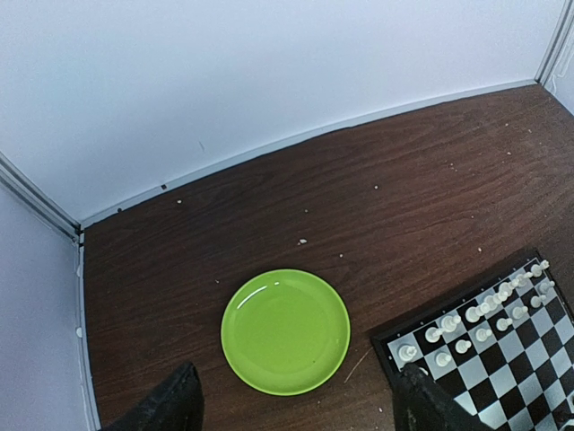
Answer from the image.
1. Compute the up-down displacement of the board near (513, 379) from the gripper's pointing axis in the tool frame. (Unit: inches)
Down by 7.5 inches.
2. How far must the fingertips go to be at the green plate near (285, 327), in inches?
10.3 inches.
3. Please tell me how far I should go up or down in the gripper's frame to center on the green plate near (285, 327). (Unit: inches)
Down by 6.6 inches.
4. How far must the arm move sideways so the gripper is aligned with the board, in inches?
Right by 10.2 inches.
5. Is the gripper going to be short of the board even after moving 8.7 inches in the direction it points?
No.
